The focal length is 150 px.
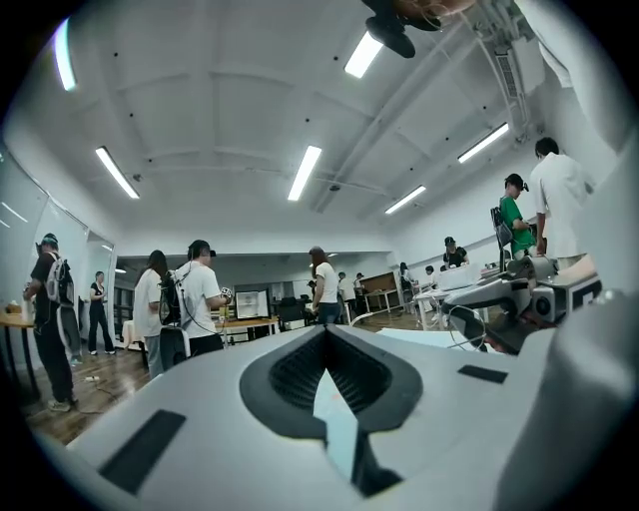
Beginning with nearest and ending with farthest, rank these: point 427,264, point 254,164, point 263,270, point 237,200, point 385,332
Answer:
point 385,332 → point 254,164 → point 237,200 → point 427,264 → point 263,270

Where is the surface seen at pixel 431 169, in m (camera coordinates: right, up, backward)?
(2.889, 2.217, -3.164)

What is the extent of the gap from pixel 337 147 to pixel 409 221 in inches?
143.19

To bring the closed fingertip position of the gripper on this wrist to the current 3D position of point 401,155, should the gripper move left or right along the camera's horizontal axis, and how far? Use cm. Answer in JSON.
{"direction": "right", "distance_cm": 180.9}

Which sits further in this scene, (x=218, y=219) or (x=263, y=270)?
(x=263, y=270)

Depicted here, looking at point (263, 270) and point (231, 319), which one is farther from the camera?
point (263, 270)

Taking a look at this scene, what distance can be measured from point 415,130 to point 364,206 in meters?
2.616

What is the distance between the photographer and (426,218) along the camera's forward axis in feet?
14.085

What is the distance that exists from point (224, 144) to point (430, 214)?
5.705 meters

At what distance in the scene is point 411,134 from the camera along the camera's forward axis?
7.549ft

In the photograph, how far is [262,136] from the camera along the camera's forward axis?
2.164 metres

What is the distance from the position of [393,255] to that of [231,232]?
5.107 meters

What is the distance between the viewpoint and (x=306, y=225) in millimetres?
4111

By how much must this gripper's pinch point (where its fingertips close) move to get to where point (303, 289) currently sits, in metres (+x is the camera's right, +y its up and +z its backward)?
(-0.771, -1.424, -5.796)

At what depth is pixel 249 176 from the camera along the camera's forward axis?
9.545 ft

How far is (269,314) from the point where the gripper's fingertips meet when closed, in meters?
2.221

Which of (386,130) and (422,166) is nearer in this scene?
(386,130)

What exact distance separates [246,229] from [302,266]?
3346 mm

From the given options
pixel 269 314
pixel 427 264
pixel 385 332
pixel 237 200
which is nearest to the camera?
pixel 385 332

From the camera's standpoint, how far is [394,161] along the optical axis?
3.030 meters

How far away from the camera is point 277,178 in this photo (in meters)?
3.128

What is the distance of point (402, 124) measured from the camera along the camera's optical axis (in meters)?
2.102

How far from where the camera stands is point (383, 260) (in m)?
5.317

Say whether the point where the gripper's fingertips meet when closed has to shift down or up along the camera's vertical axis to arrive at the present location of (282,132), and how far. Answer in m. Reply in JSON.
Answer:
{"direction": "up", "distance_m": 2.156}

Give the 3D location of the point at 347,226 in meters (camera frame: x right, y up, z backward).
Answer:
(0.823, 0.864, -4.729)

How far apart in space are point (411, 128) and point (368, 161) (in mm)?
1140

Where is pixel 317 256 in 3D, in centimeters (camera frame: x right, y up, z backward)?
(-6.5, -5.0, -192.3)
